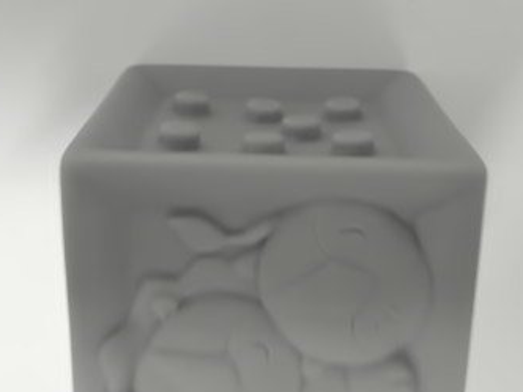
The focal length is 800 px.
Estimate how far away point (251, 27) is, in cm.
14.4
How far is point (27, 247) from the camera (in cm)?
15.8
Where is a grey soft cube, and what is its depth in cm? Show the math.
Position in the image: (271, 224)
Edge pixels: (69, 285), (473, 293)
Size in the image = √((473 - 69)² + (293 - 285)²) = 404 px
Physical size ≈ 5.4 cm
Depth = focal length · physical size / size in the image = 800 · 5.4 / 404 = 10.7 cm
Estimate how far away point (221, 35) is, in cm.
14.4
